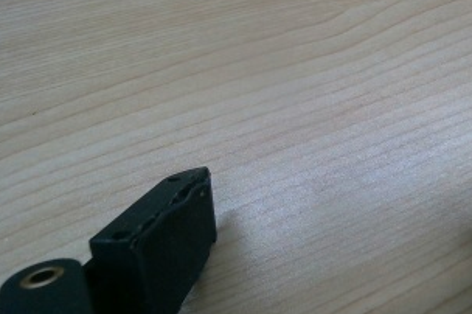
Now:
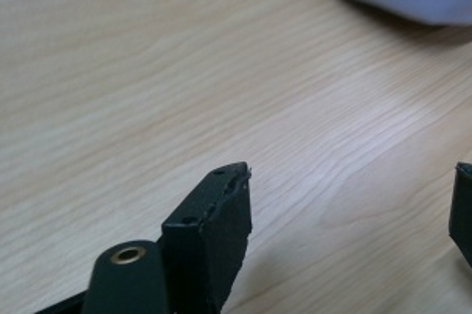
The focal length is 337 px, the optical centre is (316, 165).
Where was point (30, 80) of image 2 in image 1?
[214, 36]
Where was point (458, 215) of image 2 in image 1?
on the gripper
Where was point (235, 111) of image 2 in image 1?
[442, 110]
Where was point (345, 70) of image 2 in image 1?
out of view
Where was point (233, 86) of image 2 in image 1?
[438, 78]
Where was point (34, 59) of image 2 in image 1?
[218, 14]
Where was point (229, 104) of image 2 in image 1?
[434, 101]
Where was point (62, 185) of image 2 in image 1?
[248, 167]
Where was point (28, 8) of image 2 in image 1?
out of view
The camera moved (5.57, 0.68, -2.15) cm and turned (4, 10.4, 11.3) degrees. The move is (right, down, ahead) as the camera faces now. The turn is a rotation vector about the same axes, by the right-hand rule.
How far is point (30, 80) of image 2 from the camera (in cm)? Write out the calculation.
Match in image 1: (214, 36)
Lens distortion: small
Corrected for the turn = (214, 36) rotated by (-4, -10.4, -11.3) degrees = (123, 83)
Shift in x = 123 − 30 = 93 px
Pixels from centre = 123 − 316 = -193 px
Depth = (focal length × move right − pixels from centre × move ahead) ÷ shift = (337 × 5.57 − (-193) × (-2.15)) ÷ 93 = (1877.09 − 414.95) ÷ 93 = 1462.14 ÷ 93 = 15.7 cm
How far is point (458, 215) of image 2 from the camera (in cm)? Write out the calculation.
Match in image 1: it moves with the camera, so can't triangulate
Estimated depth ≈ 9.4 cm
